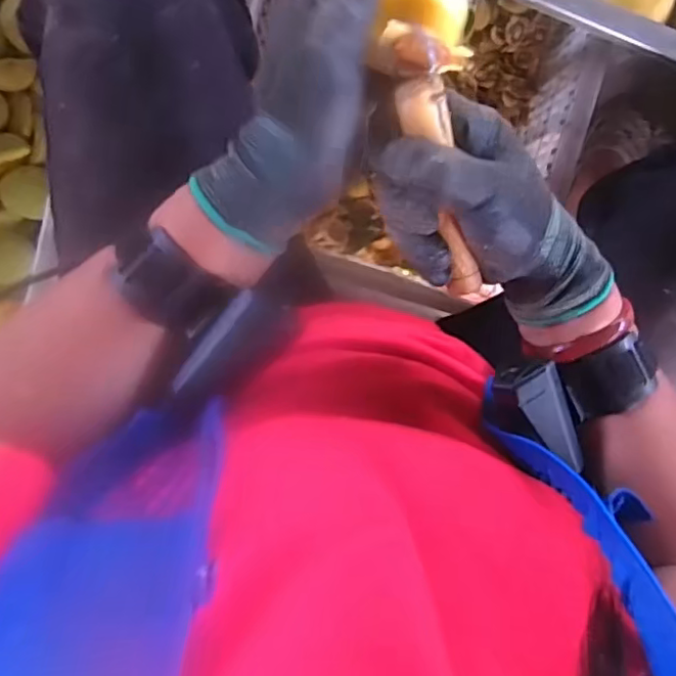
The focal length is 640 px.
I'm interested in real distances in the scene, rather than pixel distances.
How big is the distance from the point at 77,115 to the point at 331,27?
0.726 feet

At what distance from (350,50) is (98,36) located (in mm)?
201

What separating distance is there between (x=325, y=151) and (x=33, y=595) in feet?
0.642

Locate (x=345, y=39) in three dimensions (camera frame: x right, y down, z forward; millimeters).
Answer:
(5, -132, 271)

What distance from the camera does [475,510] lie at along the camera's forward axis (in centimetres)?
26.2

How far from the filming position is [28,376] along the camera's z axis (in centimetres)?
33.0

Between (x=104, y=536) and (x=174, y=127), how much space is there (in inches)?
11.39

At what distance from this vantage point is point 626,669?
0.208 meters

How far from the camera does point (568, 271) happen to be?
320 millimetres

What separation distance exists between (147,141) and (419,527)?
316 mm

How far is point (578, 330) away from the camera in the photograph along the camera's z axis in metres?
0.339

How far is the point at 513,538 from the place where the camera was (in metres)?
0.246

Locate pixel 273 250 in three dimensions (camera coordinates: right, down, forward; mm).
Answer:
(-30, -48, 340)

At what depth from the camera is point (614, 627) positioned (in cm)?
21.8

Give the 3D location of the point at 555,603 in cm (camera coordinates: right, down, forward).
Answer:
(7.8, 9.2, 22.3)

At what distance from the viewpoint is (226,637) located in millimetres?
207

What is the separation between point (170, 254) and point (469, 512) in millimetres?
181

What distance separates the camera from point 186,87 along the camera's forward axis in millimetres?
429
